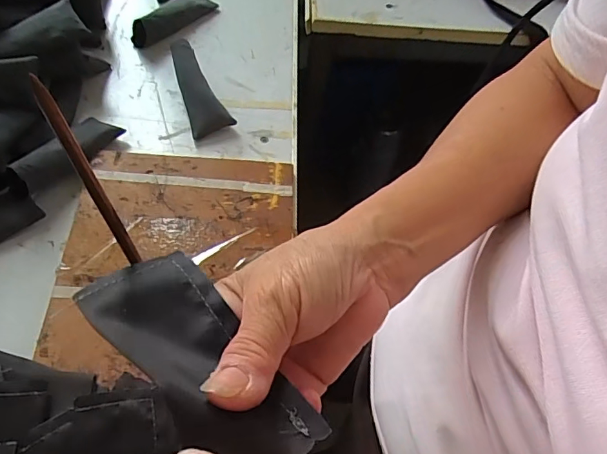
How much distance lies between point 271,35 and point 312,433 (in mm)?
449

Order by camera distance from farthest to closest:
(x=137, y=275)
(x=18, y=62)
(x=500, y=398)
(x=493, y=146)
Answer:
(x=18, y=62)
(x=493, y=146)
(x=500, y=398)
(x=137, y=275)

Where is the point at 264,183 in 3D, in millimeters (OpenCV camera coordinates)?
(-35, -38, 412)

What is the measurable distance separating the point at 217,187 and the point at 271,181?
0.155ft

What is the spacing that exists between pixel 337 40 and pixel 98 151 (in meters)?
0.321

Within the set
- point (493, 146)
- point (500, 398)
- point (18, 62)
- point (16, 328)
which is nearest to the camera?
point (500, 398)

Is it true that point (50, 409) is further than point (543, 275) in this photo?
Yes

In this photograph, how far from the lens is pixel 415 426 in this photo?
30.9 cm

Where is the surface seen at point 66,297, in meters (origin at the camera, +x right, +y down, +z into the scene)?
(-0.176, 0.052, 0.341)

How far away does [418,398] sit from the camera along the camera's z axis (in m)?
0.312

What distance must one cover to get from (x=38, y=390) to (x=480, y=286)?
0.281m

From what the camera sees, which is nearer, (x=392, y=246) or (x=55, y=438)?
(x=392, y=246)

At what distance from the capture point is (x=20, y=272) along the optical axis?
358 millimetres

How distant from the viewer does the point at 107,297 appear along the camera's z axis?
206 mm

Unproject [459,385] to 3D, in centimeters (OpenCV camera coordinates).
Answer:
(9.0, 9.2, 28.7)

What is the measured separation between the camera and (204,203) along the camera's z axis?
395mm

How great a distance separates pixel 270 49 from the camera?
0.509m

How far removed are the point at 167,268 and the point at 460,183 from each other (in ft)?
0.534

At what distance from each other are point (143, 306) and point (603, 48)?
25.2 cm

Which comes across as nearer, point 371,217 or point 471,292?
point 371,217

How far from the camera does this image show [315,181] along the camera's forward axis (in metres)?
0.909

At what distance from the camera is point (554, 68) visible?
304mm

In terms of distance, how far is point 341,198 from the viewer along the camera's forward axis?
92.8 cm
